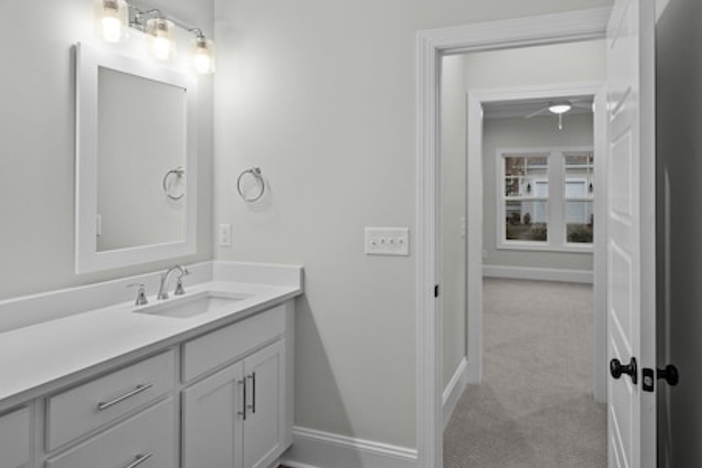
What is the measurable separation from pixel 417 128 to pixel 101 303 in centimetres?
150

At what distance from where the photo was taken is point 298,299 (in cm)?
240

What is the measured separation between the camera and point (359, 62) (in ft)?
7.05

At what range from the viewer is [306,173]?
7.63 feet

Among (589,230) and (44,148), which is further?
(589,230)

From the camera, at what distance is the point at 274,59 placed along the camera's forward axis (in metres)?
2.36

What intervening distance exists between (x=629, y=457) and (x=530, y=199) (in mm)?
6338

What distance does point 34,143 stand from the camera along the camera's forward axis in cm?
179

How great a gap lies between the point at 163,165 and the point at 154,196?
0.16 meters

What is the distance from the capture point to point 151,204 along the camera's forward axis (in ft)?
7.45

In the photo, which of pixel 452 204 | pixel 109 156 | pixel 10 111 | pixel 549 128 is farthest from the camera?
pixel 549 128

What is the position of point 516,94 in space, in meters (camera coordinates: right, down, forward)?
(1.17, -0.99, 3.10)

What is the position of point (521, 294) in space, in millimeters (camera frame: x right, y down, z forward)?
(2296, 804, 6121)

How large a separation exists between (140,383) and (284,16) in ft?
5.76

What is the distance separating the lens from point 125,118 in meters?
2.10

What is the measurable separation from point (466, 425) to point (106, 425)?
6.48ft

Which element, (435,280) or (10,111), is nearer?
(10,111)

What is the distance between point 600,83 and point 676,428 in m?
2.24

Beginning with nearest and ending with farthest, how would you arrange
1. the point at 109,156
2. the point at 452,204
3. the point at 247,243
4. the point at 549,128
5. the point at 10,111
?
the point at 10,111 < the point at 109,156 < the point at 247,243 < the point at 452,204 < the point at 549,128

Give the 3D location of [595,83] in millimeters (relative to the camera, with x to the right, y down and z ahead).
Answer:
(1621, -997, 2853)

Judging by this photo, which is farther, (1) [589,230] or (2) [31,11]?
(1) [589,230]

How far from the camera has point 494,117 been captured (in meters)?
6.91

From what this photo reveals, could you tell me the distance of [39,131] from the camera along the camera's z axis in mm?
1801
